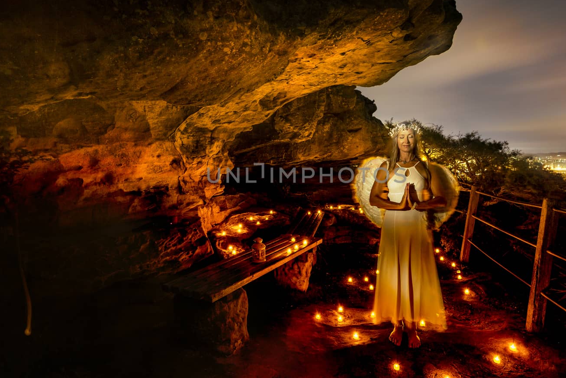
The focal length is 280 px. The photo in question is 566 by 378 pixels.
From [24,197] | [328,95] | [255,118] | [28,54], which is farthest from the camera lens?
[328,95]

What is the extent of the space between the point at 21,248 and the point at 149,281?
4.97 ft

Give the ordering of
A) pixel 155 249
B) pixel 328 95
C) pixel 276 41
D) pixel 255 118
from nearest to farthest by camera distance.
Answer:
pixel 276 41, pixel 155 249, pixel 255 118, pixel 328 95

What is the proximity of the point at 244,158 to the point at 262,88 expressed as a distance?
305 cm

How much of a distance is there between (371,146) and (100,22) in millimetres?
6693

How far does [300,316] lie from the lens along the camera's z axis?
16.5ft

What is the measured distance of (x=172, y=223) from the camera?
500 cm

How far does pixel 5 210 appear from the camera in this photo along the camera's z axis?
11.0ft

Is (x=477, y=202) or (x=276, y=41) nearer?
(x=276, y=41)

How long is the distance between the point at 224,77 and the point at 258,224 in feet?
17.3

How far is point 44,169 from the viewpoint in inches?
150

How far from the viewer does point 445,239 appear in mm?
7540

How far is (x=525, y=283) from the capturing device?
147 inches

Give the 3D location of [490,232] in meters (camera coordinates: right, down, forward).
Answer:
(5.08, 1.06, 6.56)

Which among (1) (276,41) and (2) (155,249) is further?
(2) (155,249)

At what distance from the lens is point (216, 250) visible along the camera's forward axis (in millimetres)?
5863

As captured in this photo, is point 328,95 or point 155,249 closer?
point 155,249

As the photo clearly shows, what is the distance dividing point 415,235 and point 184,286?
299cm

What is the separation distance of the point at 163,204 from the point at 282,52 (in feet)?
11.1

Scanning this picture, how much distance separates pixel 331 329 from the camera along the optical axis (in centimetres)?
456

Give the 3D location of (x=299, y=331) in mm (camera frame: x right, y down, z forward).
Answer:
(272, 2187, 4500)

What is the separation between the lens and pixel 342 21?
10.2ft

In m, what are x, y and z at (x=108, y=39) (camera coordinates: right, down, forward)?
(-1.35, -1.17, 2.25)
